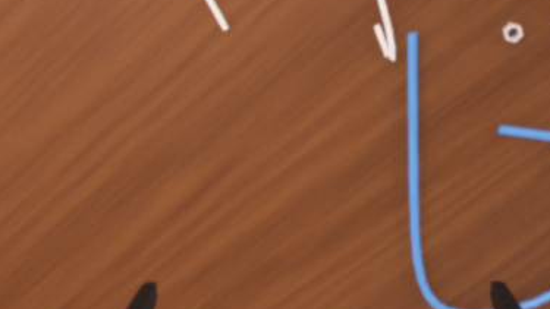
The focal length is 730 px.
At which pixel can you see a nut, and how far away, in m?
[515,37], 0.402 m

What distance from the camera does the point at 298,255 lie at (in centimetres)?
48.1

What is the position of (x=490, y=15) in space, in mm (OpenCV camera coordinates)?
(122, -79, 402)

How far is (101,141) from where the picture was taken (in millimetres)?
462

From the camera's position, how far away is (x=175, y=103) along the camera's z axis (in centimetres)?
44.6

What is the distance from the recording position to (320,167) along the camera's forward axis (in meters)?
0.45

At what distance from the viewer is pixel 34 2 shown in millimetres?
430

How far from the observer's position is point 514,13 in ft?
1.31

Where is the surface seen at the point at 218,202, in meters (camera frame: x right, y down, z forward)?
(-0.036, 0.031, 0.471)

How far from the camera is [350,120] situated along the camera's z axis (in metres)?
0.44

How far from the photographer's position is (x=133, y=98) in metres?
0.45
